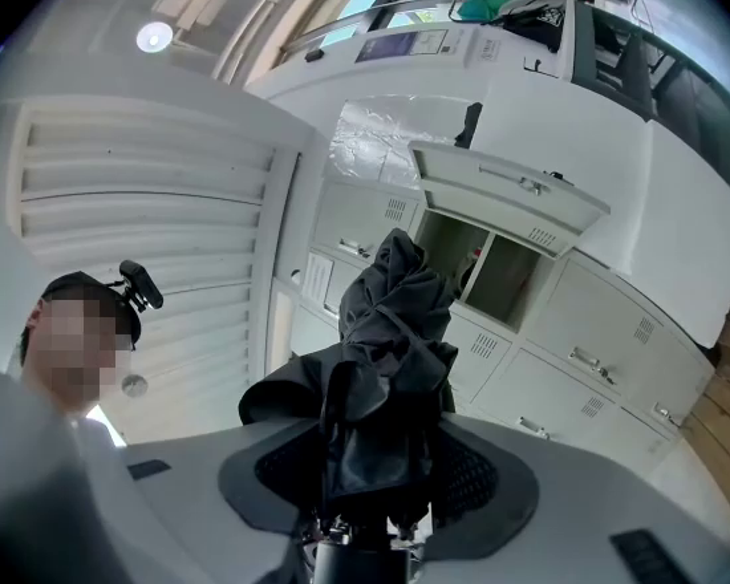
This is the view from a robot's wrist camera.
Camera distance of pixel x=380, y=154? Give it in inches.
About 29.5 in.
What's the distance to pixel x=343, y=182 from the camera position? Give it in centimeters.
About 75.9 cm.
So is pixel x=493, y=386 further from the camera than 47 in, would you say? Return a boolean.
False
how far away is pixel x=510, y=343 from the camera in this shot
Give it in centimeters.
About 50.1 cm.
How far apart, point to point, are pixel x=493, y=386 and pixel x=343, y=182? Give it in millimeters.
About 925 mm.
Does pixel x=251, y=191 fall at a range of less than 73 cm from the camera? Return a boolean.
False
